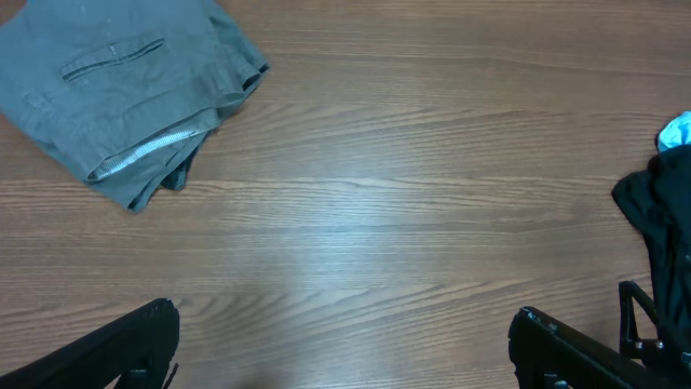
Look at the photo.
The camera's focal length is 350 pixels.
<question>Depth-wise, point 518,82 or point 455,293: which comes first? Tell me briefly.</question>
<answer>Should be point 455,293.</answer>
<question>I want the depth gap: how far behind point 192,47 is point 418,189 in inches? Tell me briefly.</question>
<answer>About 3.7 inches further away.</answer>
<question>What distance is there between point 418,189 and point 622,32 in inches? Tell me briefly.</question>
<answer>Roughly 21.6 inches.</answer>
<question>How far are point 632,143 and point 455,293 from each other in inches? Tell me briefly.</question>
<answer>About 17.5 inches, straight-line.</answer>
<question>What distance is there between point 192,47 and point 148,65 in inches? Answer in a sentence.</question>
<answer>That's roughly 2.4 inches.</answer>
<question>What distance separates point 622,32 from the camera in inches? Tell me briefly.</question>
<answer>Close to 26.9 inches.</answer>
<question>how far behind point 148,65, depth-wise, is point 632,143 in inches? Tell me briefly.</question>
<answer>Around 7.1 inches deeper.</answer>
